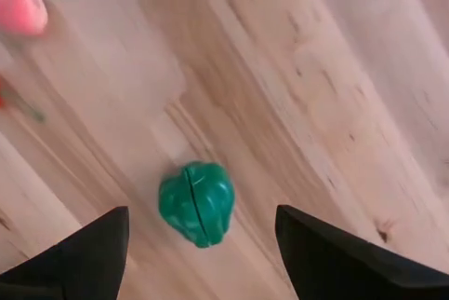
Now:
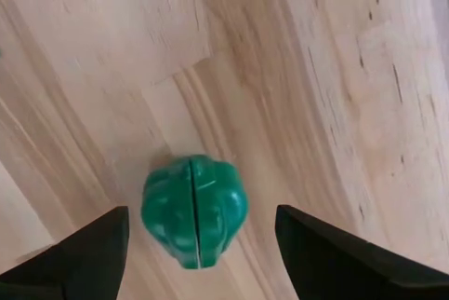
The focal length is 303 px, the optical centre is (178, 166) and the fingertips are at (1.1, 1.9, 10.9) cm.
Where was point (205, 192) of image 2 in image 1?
[198, 185]
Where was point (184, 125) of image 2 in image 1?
[180, 141]
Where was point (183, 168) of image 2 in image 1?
[182, 171]
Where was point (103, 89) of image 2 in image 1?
[118, 127]
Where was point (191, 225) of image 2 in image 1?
[193, 211]
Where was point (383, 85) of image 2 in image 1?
[319, 85]
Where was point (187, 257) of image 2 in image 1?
[197, 237]
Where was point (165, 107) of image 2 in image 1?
[163, 131]
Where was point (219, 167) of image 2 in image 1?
[209, 166]
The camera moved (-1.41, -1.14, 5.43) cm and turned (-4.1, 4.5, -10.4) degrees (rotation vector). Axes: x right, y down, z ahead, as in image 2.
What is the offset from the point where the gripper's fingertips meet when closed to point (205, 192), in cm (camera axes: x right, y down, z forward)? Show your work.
In image 1: (198, 185)
Lens distortion: small
Without the rotation = (198, 185) rotated by (4.1, -4.5, 10.4) degrees = (172, 165)
Parallax in x = 172 - 205 = -33 px
Pixels from centre = 172 - 178 = -6 px
Depth = (focal length × move right - pixels from centre × move ahead) / parallax = (303 × (-1.41) - (-6) × 5.43) / (-33) = (-427.23 - (-32.58)) / (-33) = -394.65 / (-33) = 12.0 cm
Right of the camera = (x - centre x) × depth / focal length = (205 - 178) × 12.0 / 303 = 1.1 cm
Down from the camera = (y - centre y) × depth / focal length = (192 - 166) × 12.0 / 303 = 1.0 cm
From the fingertips = (right, down, depth) - fingertips = (1.1, 1.0, 12.0) - (1.1, 1.9, 10.9) = (0.0, -0.9, 1.1) cm
Would closing now pinch that exact spot? maybe
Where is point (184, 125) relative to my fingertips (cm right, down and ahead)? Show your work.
In image 1: (180, 141)
Lens distortion: small
Without the rotation = (180, 141) rotated by (4.1, -4.5, 10.4) degrees = (163, 118)
Parallax in x = 163 - 184 = -21 px
Pixels from centre = 163 - 178 = -15 px
Depth = (focal length × move right - pixels from centre × move ahead) / parallax = (303 × (-1.41) - (-15) × 5.43) / (-21) = (-427.23 - (-81.45)) / (-21) = -345.78 / (-21) = 16.5 cm
Right of the camera = (x - centre x) × depth / focal length = (184 - 178) × 16.5 / 303 = 0.3 cm
Down from the camera = (y - centre y) × depth / focal length = (125 - 166) × 16.5 / 303 = -2.2 cm
From the fingertips = (right, down, depth) - fingertips = (0.3, -2.2, 16.5) - (1.1, 1.9, 10.9) = (-0.8, -4.1, 5.6) cm
Would closing now pinch that exact spot? no
